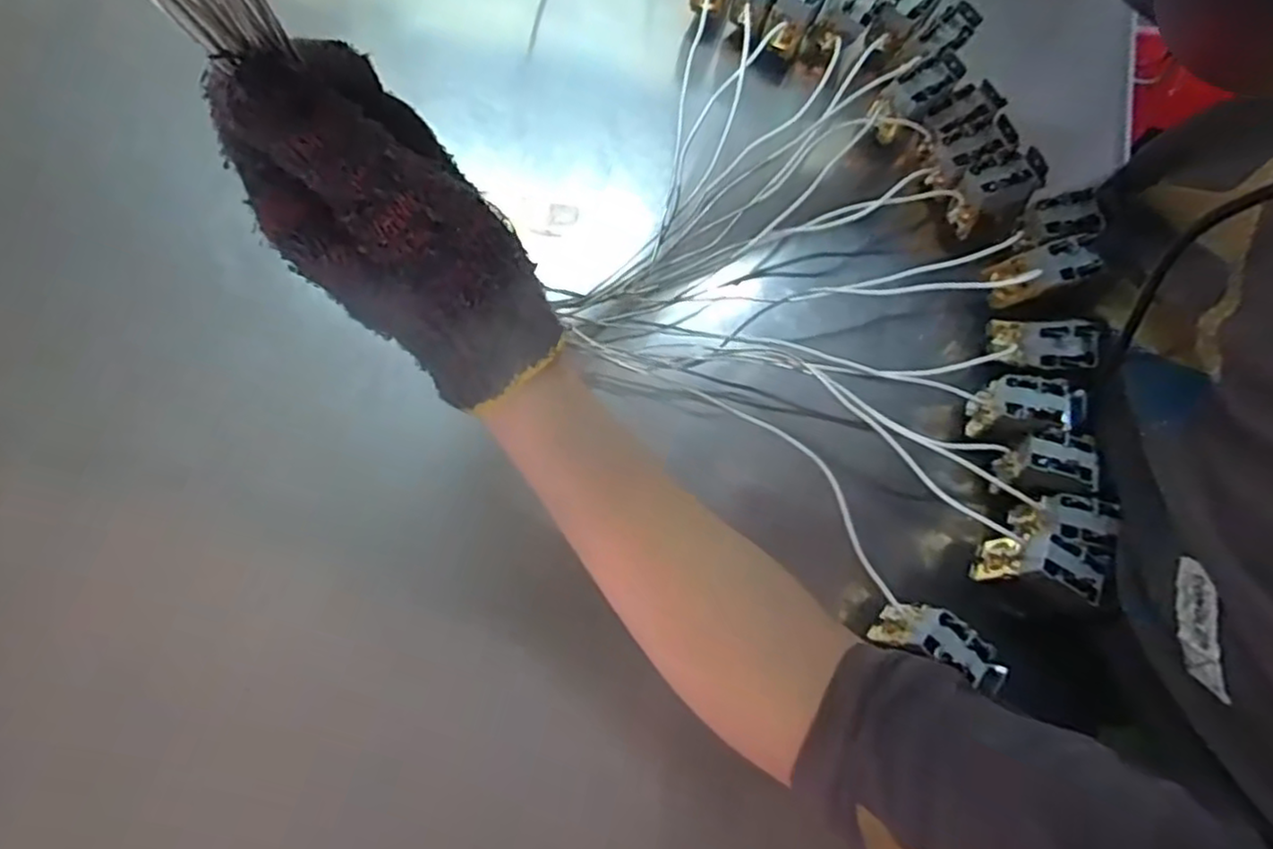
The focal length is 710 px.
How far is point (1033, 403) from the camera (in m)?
0.356
